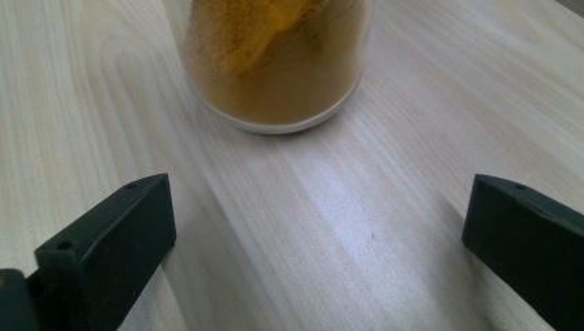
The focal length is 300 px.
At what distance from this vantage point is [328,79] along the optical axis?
0.424ft

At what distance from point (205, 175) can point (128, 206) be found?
0.231ft

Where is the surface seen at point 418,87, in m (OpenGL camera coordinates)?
(0.073, 0.045, -0.172)

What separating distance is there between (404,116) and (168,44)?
0.480ft

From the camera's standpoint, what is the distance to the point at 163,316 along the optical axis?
114 mm

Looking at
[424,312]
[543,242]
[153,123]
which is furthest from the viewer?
[153,123]

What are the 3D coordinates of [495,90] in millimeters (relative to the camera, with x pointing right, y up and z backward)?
(118, 43, -172)

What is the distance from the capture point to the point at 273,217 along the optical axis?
134 mm

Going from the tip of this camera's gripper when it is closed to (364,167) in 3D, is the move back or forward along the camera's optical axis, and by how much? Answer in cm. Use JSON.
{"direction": "forward", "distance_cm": 3.4}

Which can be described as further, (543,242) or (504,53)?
(504,53)

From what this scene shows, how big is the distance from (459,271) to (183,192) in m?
0.125

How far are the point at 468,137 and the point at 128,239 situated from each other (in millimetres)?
161

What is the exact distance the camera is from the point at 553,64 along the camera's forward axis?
0.184 m

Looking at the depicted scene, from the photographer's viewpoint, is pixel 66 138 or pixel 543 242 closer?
pixel 543 242

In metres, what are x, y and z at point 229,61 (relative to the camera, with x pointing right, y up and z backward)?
(-0.024, 0.040, -0.116)

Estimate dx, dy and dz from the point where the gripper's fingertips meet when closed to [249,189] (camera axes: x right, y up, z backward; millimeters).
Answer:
(-28, -5, -27)

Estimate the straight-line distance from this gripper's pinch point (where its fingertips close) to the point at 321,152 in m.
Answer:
0.041

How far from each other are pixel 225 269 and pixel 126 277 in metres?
0.055

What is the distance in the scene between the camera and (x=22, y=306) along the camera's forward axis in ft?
0.153

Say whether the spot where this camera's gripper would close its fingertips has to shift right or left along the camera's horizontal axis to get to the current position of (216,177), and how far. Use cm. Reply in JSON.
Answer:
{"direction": "left", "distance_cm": 4.4}

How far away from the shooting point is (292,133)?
0.155 m

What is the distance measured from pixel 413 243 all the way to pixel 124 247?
0.111 meters

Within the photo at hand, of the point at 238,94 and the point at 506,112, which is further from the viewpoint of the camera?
the point at 506,112

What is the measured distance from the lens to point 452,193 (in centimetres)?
14.1

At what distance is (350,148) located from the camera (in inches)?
5.98

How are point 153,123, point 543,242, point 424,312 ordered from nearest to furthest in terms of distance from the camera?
point 543,242
point 424,312
point 153,123

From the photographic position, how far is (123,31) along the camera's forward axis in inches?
7.40
